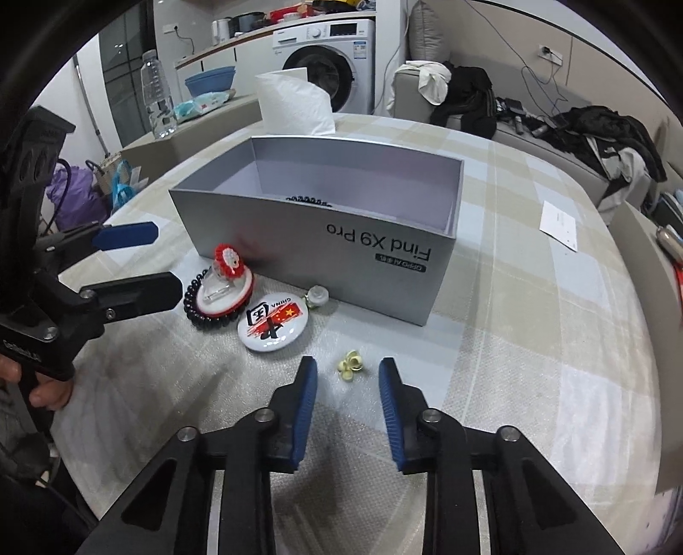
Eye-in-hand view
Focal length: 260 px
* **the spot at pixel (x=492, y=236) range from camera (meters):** 0.20
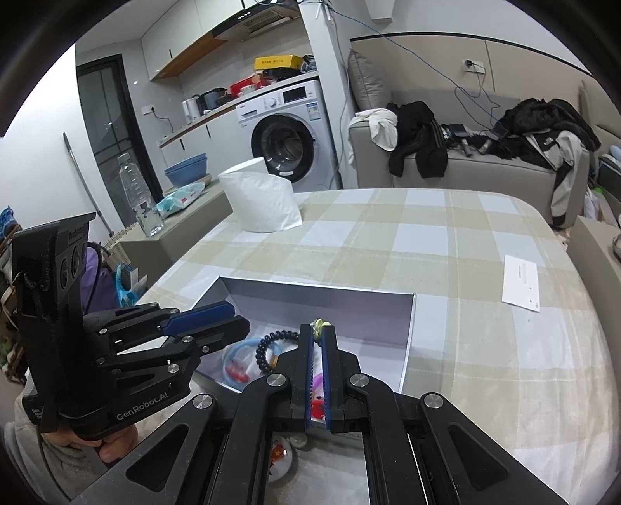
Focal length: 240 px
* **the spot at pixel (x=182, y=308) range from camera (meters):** 0.30
